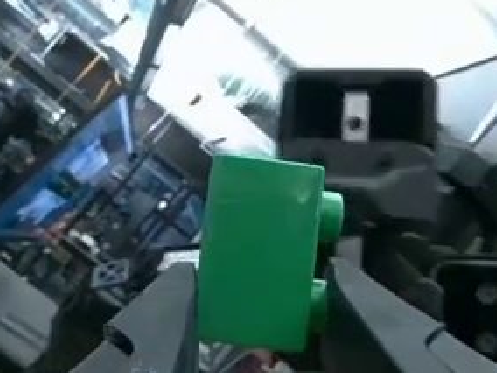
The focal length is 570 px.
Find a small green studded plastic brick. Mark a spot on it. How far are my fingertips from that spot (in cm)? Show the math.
Where the fingertips would meet: at (242, 295), depth ≈ 11.0 cm
Small green studded plastic brick: at (273, 214), depth ≈ 9.5 cm
Ahead = object depth - fingertip depth = 9.5 - 11.0 = -1.5 cm
Right of the fingertips ≈ 0.4 cm
Down from the fingertips ≈ -1.6 cm
Distance = sqrt(ahead^2 + right^2 + down^2) = sqrt((-1.5)^2 + 0.4^2 + (-1.6)^2) = 2.2 cm
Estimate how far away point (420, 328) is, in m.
0.075
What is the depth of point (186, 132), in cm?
486.6
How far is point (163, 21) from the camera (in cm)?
315.3
